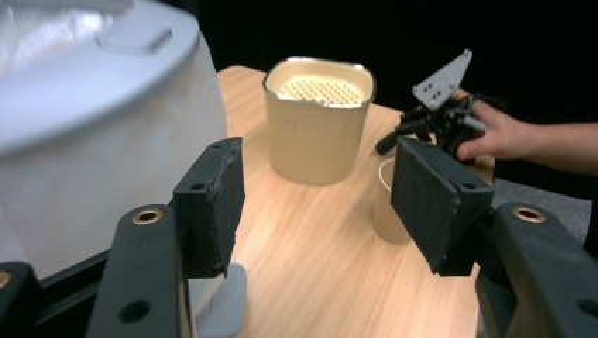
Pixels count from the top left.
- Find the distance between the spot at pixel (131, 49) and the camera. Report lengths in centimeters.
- 11.8 cm
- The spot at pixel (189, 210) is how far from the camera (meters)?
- 0.074 m
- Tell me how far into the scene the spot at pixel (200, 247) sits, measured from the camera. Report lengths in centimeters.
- 7.8 cm
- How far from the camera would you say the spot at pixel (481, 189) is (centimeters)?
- 7.3 cm
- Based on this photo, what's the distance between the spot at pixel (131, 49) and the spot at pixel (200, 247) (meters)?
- 0.087 m
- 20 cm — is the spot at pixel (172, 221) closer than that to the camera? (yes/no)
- yes
